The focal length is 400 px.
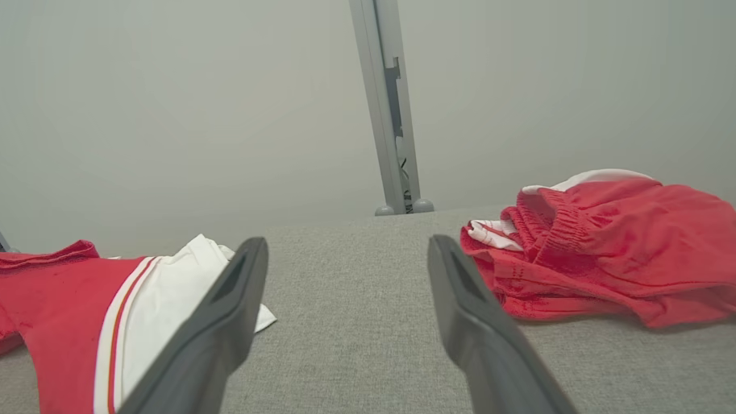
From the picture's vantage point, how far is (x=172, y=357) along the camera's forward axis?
7.1 centimetres

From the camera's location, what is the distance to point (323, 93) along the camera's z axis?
673mm

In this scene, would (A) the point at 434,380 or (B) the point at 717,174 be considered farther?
(B) the point at 717,174

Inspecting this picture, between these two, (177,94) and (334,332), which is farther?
(177,94)

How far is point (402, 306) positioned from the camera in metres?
0.305

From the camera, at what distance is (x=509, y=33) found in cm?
60.6

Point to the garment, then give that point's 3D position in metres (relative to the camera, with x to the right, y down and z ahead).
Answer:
(27,311), at (-0.284, 0.088, 0.317)

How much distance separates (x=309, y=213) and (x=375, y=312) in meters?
0.500

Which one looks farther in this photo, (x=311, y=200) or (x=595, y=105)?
(x=311, y=200)

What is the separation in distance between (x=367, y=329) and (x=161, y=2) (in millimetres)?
645

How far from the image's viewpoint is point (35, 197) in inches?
33.34

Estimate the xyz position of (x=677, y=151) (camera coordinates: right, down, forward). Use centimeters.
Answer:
(49.8, -9.1, 66.1)

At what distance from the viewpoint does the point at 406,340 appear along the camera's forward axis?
27.4 centimetres

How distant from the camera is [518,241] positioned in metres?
0.337

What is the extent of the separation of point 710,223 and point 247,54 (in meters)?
0.634

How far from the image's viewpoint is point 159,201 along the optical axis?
81.4 centimetres

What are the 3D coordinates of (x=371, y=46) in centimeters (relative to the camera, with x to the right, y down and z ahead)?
(0.6, -26.0, 63.4)

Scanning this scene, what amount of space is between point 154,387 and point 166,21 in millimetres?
738
